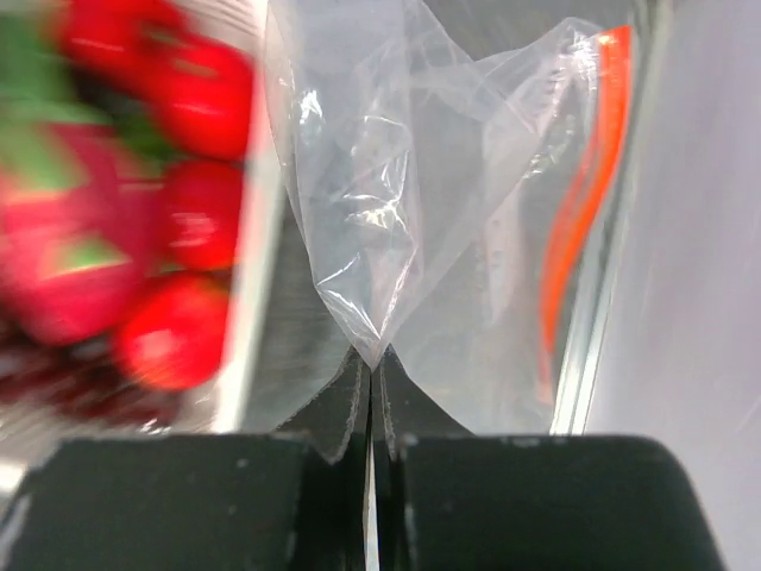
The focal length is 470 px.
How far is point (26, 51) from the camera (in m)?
0.278
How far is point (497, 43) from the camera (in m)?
0.370
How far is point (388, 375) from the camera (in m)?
0.111
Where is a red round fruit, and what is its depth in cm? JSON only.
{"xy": [202, 189], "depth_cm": 30.7}
